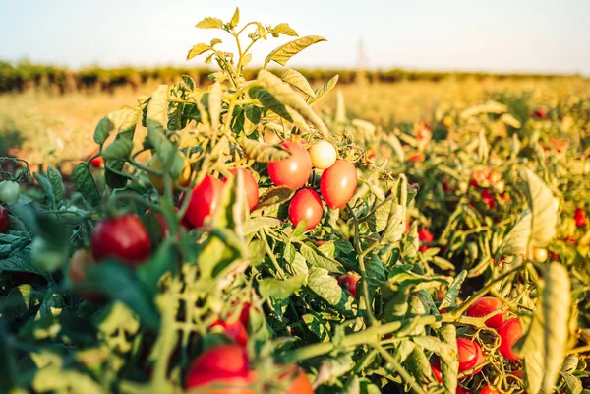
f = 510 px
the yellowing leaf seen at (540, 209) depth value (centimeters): 51.3
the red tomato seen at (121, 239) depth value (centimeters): 45.5
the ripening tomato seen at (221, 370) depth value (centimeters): 40.9
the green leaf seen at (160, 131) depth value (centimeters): 58.2
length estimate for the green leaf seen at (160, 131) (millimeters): 99
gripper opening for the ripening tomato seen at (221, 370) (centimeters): 4.9
